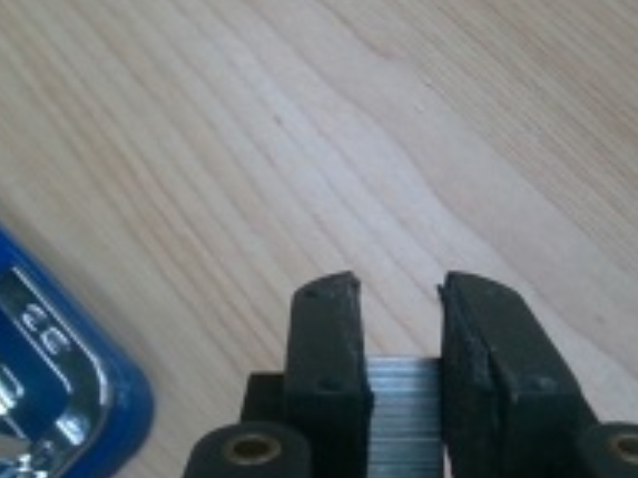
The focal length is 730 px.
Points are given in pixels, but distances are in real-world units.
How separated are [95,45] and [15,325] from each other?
0.283 ft

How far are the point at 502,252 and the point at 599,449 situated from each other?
112mm

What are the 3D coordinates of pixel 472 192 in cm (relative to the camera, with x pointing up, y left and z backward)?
(1.2, -3.9, -18.4)

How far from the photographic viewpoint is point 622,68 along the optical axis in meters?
0.19

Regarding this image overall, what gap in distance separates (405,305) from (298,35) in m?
0.08

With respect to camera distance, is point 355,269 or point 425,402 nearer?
point 425,402

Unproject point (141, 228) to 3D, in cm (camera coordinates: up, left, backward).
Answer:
(0.2, 4.6, -19.2)

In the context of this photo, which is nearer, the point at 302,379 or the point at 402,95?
the point at 302,379

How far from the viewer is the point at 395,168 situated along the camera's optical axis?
189 millimetres

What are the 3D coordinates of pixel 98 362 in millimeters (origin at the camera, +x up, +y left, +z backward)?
(-29, 51, -169)

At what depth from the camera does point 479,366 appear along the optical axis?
0.08 meters

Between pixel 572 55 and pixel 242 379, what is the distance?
0.394 ft

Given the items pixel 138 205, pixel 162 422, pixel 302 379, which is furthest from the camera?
pixel 138 205

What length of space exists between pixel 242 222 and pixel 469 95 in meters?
0.07

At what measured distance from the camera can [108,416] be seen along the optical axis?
0.542ft

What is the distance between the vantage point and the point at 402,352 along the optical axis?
6.78 inches

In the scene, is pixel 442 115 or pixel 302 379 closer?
pixel 302 379

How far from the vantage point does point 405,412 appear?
8.8 cm

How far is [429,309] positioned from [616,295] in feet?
0.15

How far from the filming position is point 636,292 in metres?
0.17

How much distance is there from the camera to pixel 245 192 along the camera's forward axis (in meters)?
0.19

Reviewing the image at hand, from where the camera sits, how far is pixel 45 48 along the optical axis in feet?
0.71

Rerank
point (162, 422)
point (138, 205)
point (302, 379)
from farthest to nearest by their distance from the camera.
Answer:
point (138, 205)
point (162, 422)
point (302, 379)
